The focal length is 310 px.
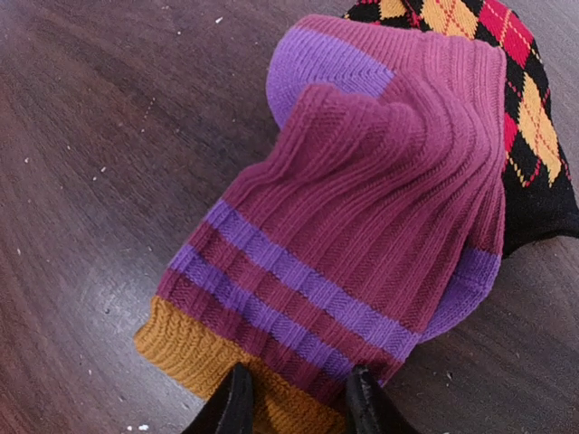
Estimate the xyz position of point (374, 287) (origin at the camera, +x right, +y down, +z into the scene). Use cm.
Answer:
(2.5, 2.2, 9.1)

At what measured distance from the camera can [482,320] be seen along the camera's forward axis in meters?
0.103

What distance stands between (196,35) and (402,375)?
178 mm

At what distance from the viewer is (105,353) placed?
0.100m

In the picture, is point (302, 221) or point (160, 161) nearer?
point (302, 221)

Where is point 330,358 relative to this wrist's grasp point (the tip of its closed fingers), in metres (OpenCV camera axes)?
(0.010, -0.010, -0.004)

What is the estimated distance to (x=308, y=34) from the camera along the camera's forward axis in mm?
98

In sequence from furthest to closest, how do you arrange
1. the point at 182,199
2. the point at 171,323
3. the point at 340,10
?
1. the point at 340,10
2. the point at 182,199
3. the point at 171,323

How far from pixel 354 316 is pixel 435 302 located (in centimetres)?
2.7

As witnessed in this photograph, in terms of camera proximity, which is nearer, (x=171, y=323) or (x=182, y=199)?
(x=171, y=323)

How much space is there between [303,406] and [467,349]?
68 mm

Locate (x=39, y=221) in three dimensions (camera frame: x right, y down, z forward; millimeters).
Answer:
(-121, 3, 111)

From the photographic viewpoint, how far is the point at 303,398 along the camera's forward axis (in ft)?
0.284

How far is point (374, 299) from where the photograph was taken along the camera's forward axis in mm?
90

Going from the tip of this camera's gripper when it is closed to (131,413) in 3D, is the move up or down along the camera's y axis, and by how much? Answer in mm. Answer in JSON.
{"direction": "down", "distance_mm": 26}

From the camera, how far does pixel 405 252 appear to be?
91 millimetres

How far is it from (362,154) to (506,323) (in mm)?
96

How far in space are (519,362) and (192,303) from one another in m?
0.136

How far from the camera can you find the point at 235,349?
8.9cm

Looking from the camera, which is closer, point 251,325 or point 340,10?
point 251,325

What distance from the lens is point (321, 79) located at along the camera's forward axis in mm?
97

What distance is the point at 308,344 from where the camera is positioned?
0.089m

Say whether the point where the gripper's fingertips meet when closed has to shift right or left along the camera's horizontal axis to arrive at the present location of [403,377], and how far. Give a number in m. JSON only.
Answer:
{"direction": "right", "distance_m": 0.039}

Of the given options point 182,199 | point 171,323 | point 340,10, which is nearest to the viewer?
point 171,323

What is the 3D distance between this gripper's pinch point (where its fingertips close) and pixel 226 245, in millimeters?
51

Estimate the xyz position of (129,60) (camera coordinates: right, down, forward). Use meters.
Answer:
(-0.085, -0.080, 0.129)

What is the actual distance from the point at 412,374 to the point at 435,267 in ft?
0.147
